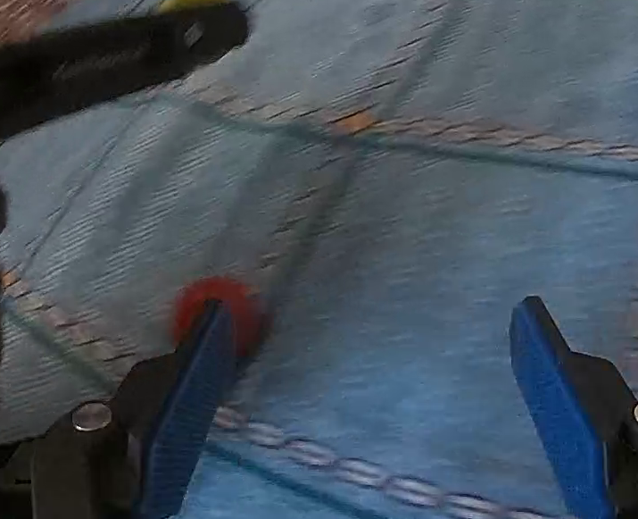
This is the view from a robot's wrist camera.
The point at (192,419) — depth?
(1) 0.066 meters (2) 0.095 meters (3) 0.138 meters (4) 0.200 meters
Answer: 2
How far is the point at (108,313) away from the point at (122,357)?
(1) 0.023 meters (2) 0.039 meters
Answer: 1
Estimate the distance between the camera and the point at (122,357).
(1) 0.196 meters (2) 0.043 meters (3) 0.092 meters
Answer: 1
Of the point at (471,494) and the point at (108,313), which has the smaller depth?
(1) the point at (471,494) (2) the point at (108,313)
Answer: 1
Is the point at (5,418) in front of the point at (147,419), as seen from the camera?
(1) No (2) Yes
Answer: 1
